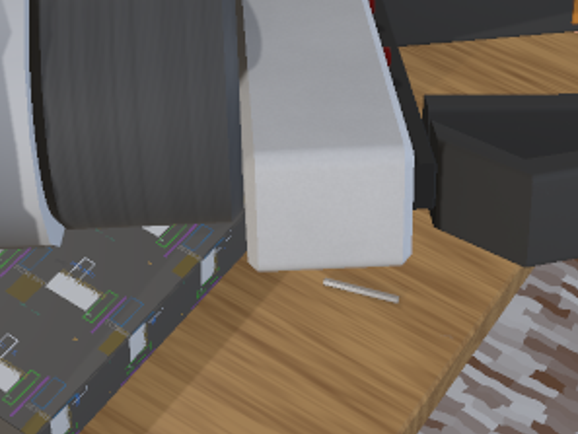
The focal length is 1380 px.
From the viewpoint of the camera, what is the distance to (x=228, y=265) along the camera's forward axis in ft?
2.232

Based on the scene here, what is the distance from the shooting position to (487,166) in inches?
10.90

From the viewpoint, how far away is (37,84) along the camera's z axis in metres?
0.305

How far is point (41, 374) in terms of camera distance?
601mm

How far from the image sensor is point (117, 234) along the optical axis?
2.152 ft

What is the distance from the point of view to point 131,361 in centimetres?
63.1

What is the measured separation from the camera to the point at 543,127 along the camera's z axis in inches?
11.70
